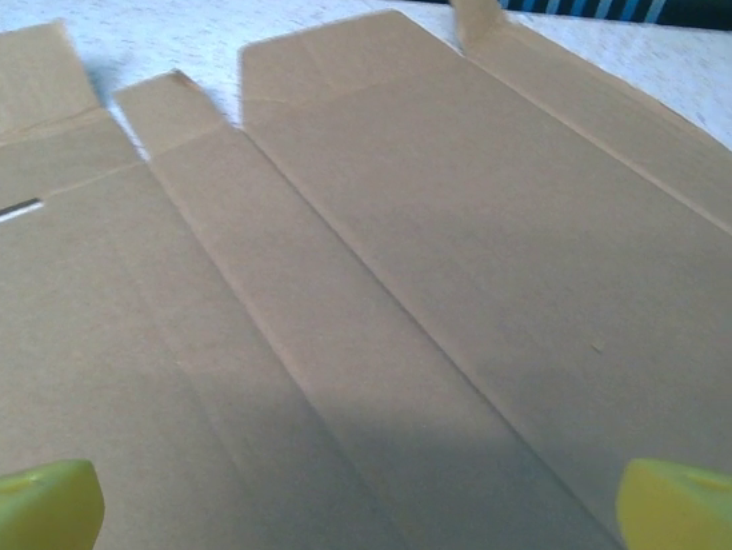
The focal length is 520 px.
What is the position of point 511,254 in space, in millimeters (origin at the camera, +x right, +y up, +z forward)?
(64, 9, 233)

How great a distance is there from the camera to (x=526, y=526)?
15.9 cm

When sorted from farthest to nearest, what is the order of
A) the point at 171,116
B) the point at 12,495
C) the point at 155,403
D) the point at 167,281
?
the point at 171,116, the point at 167,281, the point at 155,403, the point at 12,495

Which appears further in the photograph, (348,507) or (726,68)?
(726,68)

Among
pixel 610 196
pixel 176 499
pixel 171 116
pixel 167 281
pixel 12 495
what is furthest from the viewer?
pixel 171 116

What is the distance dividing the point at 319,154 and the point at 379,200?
46mm

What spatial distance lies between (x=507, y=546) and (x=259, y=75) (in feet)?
0.92

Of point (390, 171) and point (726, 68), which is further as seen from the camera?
point (726, 68)

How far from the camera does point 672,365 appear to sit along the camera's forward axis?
200 millimetres

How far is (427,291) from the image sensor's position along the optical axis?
0.22 m

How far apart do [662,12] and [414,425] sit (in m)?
0.39

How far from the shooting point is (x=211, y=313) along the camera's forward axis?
204 millimetres

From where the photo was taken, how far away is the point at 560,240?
9.44 inches

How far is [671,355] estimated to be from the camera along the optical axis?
203mm

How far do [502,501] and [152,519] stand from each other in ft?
0.36

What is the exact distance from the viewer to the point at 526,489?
16.7 cm

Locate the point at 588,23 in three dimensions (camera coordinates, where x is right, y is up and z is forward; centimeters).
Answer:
(15.9, 17.9, 38.0)

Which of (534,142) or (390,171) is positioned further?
(534,142)

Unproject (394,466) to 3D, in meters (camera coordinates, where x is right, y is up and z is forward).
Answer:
(0.009, -0.063, 0.169)

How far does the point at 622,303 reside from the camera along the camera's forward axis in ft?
0.71

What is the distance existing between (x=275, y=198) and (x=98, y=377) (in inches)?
4.39

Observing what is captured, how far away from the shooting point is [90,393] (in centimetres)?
18.0

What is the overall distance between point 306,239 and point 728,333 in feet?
0.58
